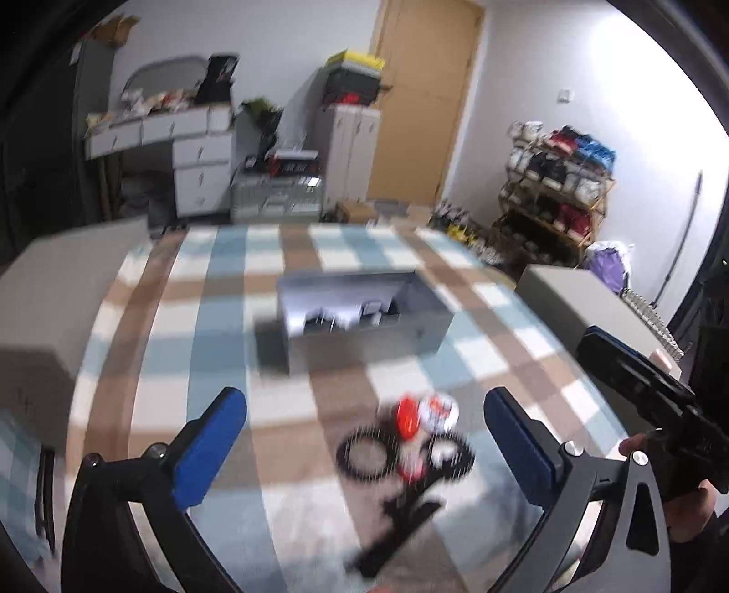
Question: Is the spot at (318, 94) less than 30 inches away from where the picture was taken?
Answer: no

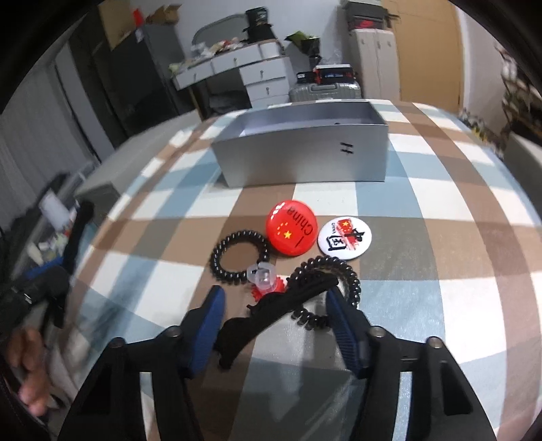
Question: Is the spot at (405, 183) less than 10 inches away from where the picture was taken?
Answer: yes

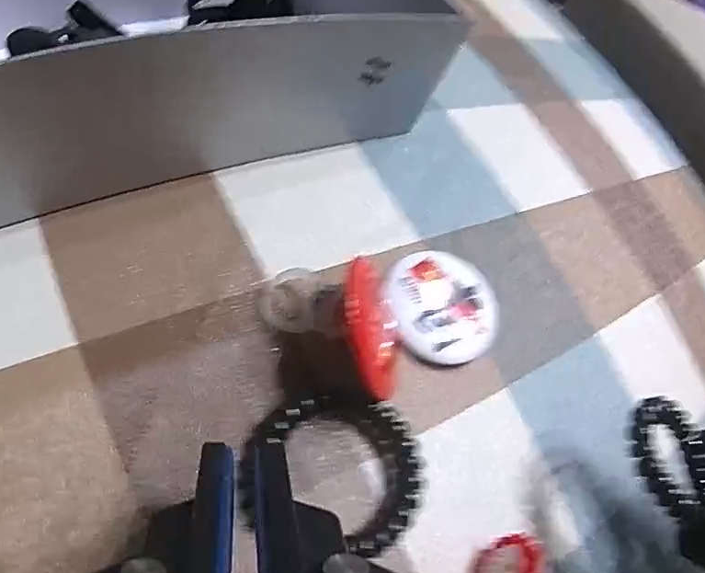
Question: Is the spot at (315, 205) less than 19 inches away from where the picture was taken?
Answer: yes

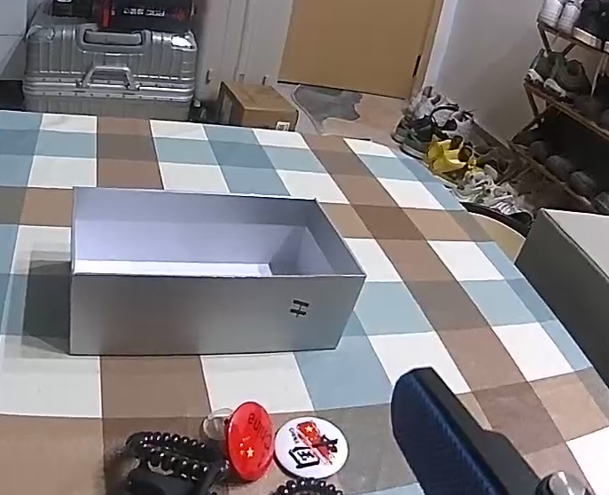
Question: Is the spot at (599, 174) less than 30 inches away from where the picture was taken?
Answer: no

